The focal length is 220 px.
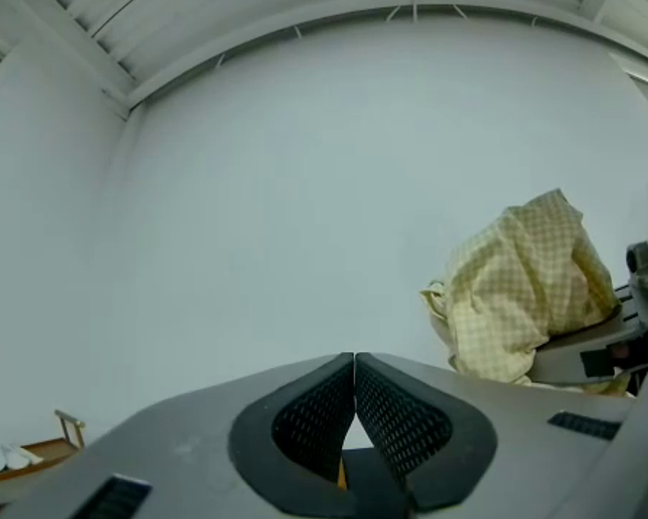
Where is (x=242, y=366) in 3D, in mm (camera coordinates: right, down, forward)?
(-244, 317, 609)

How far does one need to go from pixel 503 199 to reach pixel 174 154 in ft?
4.44

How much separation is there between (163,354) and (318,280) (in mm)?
638

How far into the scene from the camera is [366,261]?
591 mm

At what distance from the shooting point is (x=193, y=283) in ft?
2.32

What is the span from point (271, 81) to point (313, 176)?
0.63m

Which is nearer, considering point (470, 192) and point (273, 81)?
point (470, 192)

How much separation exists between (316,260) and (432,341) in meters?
0.39

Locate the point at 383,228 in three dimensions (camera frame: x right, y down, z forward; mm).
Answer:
(168, -88, 597)

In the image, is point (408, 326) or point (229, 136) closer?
point (408, 326)

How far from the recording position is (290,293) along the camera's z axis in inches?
24.50

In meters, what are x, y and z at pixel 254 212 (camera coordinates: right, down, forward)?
(-0.232, -0.154, 0.706)

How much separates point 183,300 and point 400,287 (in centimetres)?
71.1

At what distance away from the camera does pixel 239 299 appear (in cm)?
65.5

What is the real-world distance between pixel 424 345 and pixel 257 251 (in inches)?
21.68

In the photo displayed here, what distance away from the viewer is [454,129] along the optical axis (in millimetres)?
603

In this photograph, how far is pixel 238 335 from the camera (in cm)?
63.3

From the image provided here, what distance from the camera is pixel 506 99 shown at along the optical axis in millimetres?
575

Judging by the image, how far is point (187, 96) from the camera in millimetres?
998

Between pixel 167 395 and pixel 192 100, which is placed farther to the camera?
pixel 192 100

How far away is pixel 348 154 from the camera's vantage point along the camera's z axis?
67.1 cm
